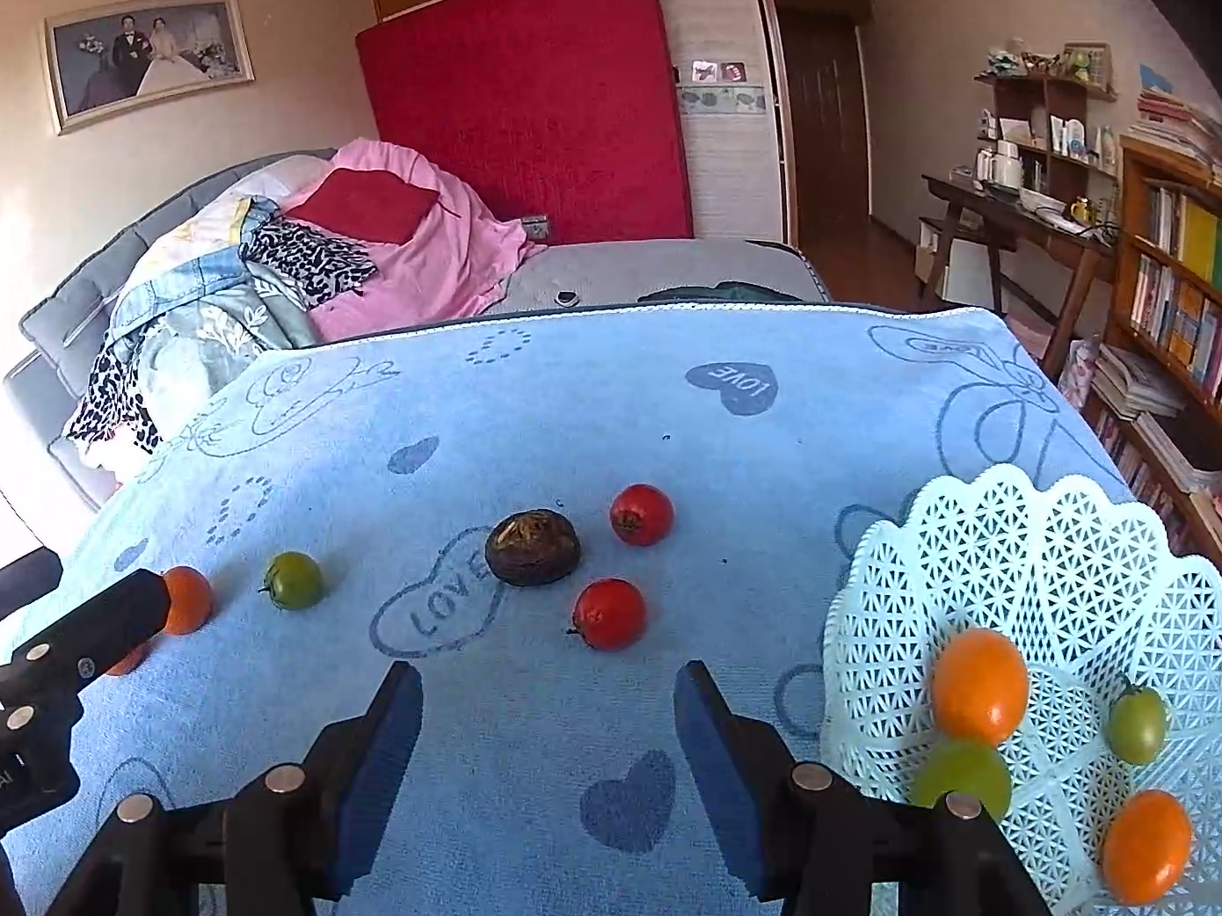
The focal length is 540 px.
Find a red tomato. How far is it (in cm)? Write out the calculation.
Location: (639, 514)
Edge pixels: (616, 534), (666, 496)
Apparent span = sqrt((666 - 616)^2 + (534 - 496)^2) = 63 px
Physical span ≈ 2.8 cm
Distance = focal length * physical span / apparent span = 540 * 2.8 / 63 = 24.0 cm
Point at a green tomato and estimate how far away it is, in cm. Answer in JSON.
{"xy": [956, 765], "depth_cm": 11.1}
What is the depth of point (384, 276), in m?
1.233
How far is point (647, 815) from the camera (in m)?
0.159
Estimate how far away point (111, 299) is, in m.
1.169
